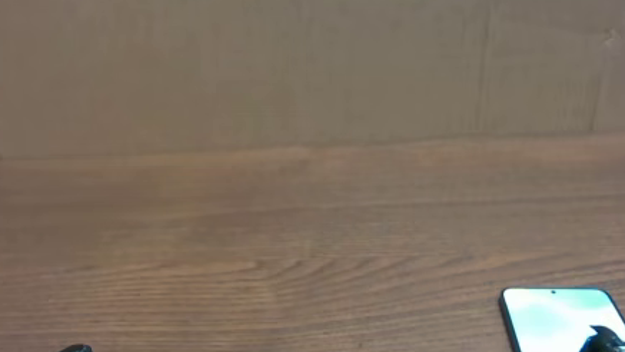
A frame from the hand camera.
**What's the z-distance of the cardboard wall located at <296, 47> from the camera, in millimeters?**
576 mm

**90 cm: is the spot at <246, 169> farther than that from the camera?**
no

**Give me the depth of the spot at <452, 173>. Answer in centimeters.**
52.2 cm

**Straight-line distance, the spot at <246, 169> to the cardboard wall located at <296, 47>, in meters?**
0.160 m

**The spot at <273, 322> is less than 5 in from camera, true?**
no

